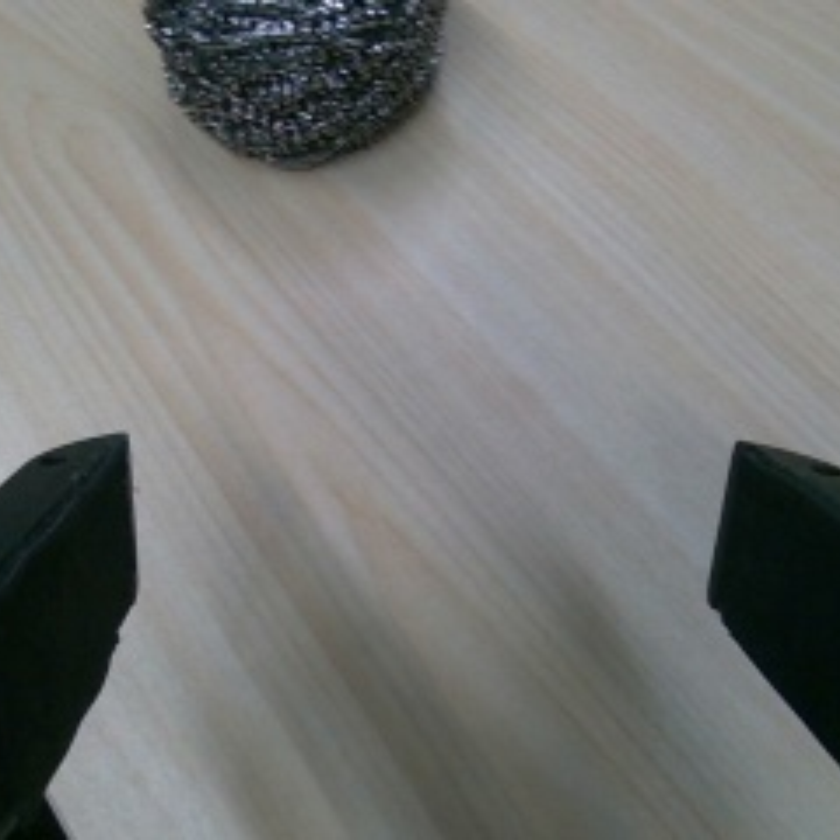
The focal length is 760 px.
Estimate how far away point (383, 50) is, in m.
0.137
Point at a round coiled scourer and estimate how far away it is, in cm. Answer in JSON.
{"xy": [295, 75], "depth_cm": 13.6}
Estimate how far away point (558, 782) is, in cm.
11.9
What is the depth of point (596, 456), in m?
0.135
